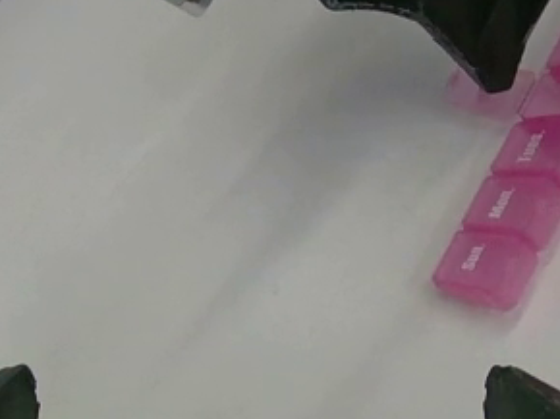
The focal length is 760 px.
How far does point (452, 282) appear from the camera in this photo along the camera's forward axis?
0.322 metres

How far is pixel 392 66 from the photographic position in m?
0.418

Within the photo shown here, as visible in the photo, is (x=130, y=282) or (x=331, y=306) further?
(x=130, y=282)

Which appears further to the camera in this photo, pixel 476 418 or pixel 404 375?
pixel 404 375

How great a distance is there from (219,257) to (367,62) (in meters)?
0.134

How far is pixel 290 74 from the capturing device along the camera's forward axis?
44.9 cm

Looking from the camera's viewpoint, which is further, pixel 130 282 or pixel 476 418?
pixel 130 282

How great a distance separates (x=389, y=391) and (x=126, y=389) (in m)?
0.146

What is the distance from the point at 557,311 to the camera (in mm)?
316

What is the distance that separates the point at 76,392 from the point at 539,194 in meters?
0.261

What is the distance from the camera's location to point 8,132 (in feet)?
1.789

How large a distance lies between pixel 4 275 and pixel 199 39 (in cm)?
19.5

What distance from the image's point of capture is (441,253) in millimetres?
356

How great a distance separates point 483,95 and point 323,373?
0.520 ft

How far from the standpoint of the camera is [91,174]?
0.485 meters

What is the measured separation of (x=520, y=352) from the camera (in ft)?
1.033

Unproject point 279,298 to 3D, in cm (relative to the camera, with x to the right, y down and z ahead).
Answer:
(-0.1, 4.5, 37.9)

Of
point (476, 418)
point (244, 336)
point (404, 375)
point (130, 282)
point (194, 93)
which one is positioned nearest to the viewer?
point (476, 418)

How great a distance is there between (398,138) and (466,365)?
12.7cm

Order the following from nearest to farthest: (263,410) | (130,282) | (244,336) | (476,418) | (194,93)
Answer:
1. (476,418)
2. (263,410)
3. (244,336)
4. (130,282)
5. (194,93)

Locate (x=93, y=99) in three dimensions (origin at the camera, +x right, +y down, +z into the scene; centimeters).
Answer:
(-12.6, -7.3, 51.9)

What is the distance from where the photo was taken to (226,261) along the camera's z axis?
1.329 feet

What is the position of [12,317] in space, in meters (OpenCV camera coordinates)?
(-0.164, 0.066, 0.458)
